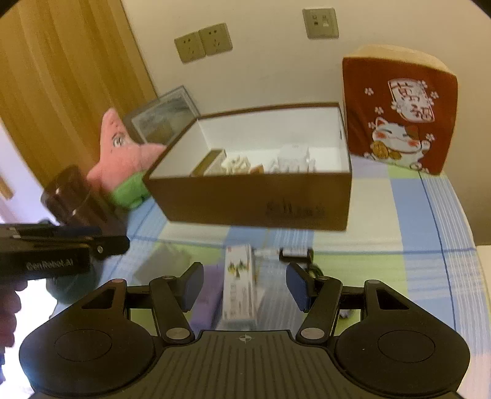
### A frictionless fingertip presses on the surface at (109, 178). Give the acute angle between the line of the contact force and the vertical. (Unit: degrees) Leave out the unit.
59

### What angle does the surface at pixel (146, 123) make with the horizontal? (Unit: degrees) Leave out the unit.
73

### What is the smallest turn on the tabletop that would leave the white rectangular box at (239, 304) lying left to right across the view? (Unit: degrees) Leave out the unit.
88

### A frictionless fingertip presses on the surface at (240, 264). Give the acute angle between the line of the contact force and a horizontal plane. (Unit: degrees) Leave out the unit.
81

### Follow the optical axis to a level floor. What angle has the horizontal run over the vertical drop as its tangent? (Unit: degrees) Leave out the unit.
49

